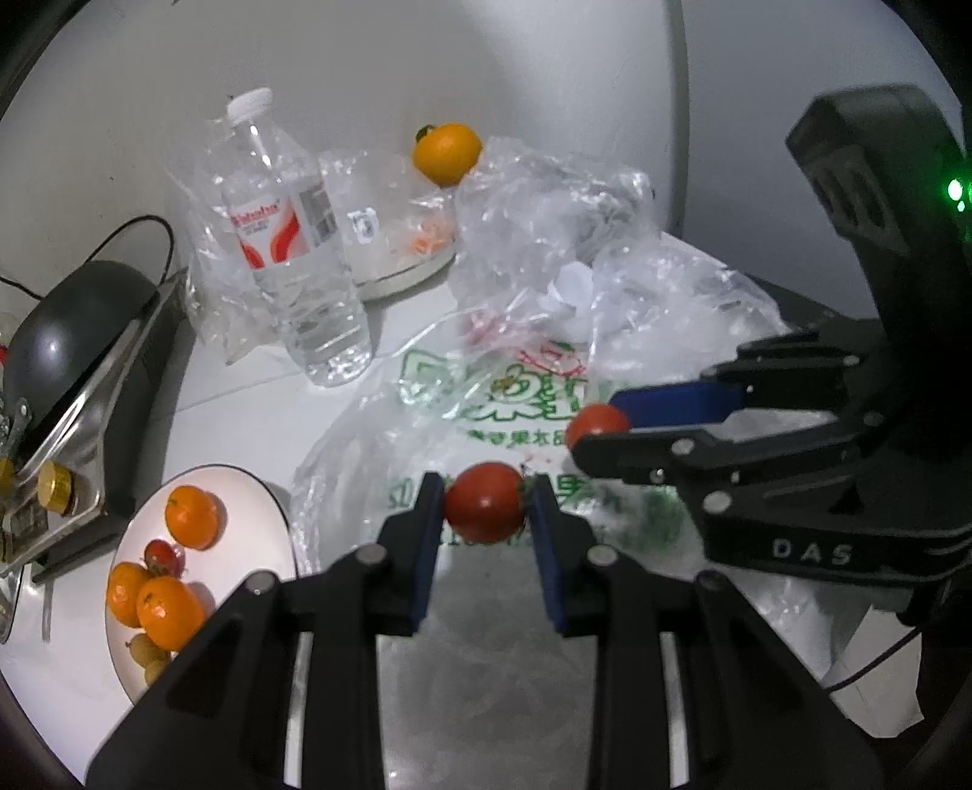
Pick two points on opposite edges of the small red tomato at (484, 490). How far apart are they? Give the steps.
Actual size ≈ 2.6 cm
Endpoints: (484, 462), (484, 544)
Size in the image = 544 - 462 = 82 px
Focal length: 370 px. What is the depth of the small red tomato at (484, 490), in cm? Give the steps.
Depth = focal length * actual size / size in the image = 370 * 2.6 / 82 = 11.7 cm
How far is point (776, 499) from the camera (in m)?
0.062
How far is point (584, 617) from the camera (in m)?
0.065
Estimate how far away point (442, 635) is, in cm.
14.3
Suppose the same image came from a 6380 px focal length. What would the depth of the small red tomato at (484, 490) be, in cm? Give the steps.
Depth = focal length * actual size / size in the image = 6380 * 2.6 / 82 = 202.3 cm
